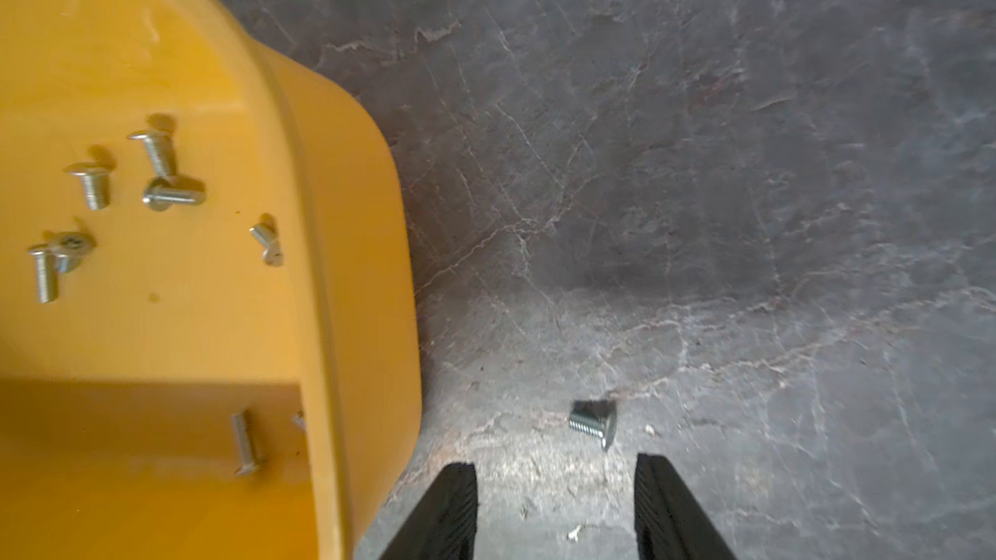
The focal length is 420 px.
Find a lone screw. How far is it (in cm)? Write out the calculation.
Location: (592, 417)
Edges: (568, 424), (616, 424)
Size in pixels = 616 - 568 = 48 px
Real size ≈ 1.7 cm
Distance = focal length * real size / size in pixels = 420 * 1.7 / 48 = 14.9 cm
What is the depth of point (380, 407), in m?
0.112
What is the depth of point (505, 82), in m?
0.135
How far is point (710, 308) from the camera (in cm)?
13.4
